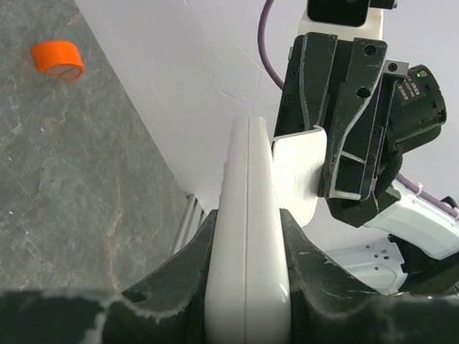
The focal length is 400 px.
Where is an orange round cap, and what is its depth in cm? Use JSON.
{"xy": [55, 54], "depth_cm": 48.8}
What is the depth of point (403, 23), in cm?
70.2
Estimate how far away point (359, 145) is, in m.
0.253
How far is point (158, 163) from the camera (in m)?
0.728
